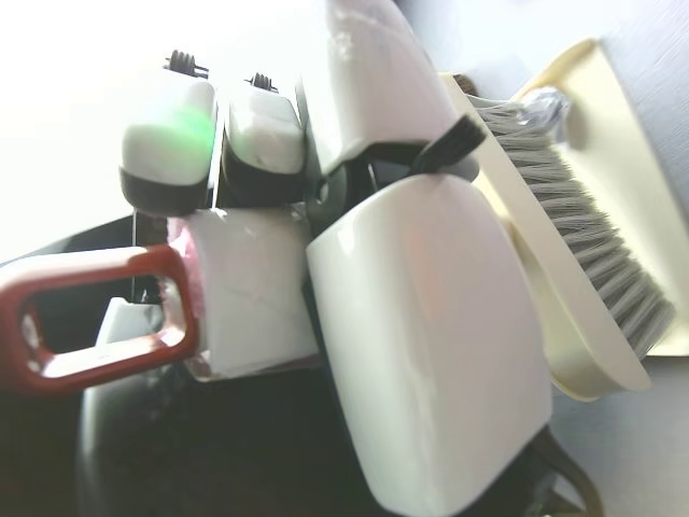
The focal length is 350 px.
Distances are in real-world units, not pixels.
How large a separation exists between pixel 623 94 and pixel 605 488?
363 mm

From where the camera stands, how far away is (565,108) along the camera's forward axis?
0.664ft

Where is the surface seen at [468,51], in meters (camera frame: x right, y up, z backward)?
(0.103, 0.191, -0.281)

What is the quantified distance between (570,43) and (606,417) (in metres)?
0.291

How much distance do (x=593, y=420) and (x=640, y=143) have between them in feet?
0.837

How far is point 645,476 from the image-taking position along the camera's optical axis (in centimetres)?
26.2

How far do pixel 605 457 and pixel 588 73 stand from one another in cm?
32.7

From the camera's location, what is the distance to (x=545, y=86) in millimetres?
210

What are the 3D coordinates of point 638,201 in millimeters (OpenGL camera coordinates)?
(162, 42, -181)

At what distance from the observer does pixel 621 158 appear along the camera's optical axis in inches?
7.23

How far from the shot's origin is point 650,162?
169mm

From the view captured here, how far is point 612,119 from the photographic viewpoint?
0.181 m

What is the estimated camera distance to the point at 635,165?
177mm

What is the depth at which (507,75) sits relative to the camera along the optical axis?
0.250 m

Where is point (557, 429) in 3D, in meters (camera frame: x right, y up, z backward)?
(0.241, -0.174, -0.381)

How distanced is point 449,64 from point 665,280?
10.12 inches

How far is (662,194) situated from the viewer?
16.9 cm
